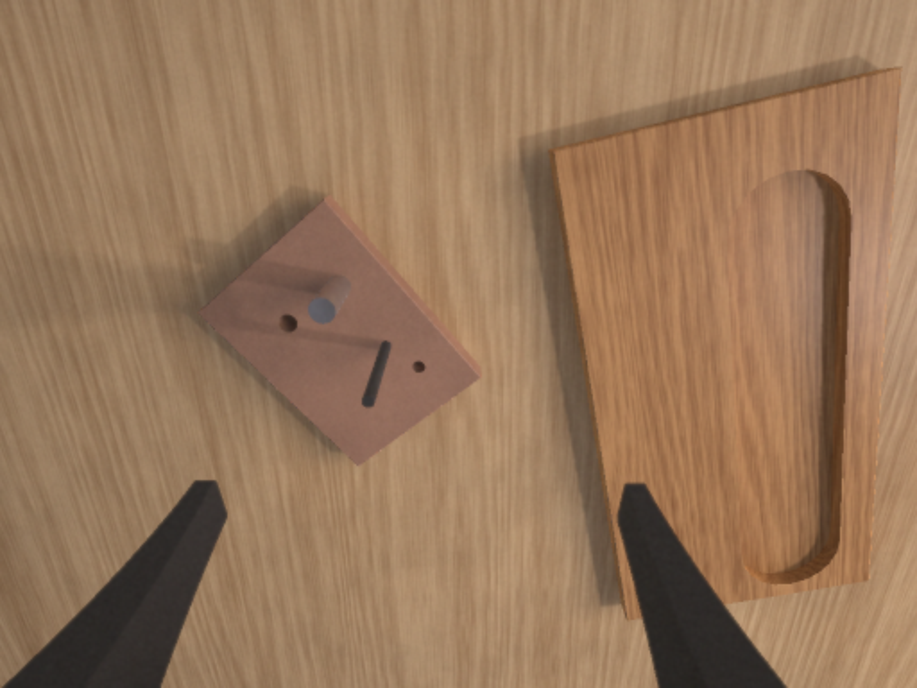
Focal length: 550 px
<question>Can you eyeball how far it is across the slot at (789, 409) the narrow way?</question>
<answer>4.2 centimetres</answer>
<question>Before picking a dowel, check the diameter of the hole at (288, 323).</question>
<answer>0.7 centimetres</answer>
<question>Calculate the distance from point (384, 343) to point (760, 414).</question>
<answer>15.6 centimetres</answer>
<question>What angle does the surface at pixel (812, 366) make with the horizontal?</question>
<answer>0 deg</answer>
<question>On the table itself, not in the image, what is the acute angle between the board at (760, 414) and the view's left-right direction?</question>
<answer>77 deg</answer>
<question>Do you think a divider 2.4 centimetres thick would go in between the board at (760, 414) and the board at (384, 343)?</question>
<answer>yes</answer>
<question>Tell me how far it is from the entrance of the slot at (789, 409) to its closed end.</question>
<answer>0.7 centimetres</answer>
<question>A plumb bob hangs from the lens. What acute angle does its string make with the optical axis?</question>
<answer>22 deg</answer>
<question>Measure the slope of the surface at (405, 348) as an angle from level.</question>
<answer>0 deg</answer>
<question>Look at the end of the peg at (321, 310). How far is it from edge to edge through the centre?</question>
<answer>0.9 centimetres</answer>
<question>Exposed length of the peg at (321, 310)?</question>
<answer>2.7 centimetres</answer>
